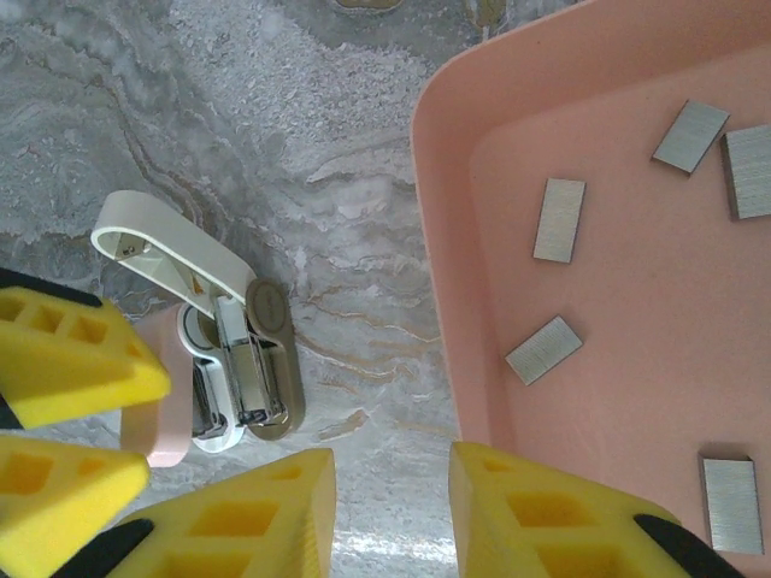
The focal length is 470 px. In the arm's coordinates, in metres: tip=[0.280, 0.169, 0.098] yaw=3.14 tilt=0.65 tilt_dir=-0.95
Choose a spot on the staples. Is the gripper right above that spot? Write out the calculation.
Staples: at (559, 220)
Spot straight below the gripper: (448, 427)
Error right in the picture ≈ 0.029 m
Error up in the picture ≈ 0.061 m
Picture right, in the arm's axes = (cos(yaw), sin(yaw)) = (cos(3.14), sin(3.14)) = (-1.000, 0.002)
Picture up, in the arm's axes = (-sin(yaw), cos(yaw)) = (-0.002, -1.000)
Move = error right × picture right + error up × picture up = 0.029 × (-1.000, 0.002) + 0.061 × (-0.002, -1.000) = (-0.029, -0.061) m
Target = tip + move = (0.280, 0.169) + (-0.029, -0.061) = (0.251, 0.108) m
Length of the move = √((-0.029)² + (-0.061)²) = 0.068 m
Lined up (within 0.02 m)? 0.068 ≥ 0.02, so no
